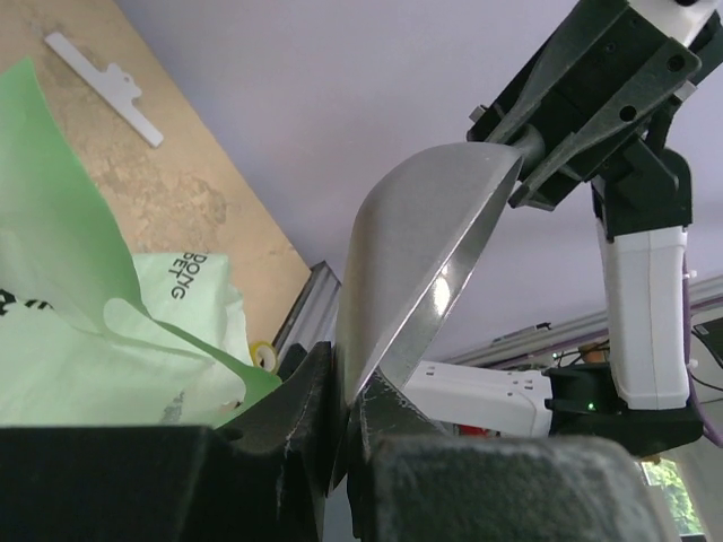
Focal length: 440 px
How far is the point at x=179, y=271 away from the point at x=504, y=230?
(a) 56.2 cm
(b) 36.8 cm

a

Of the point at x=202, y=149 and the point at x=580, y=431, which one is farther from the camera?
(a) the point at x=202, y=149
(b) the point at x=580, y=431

a

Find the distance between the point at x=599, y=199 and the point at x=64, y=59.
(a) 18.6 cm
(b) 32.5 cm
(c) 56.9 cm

c

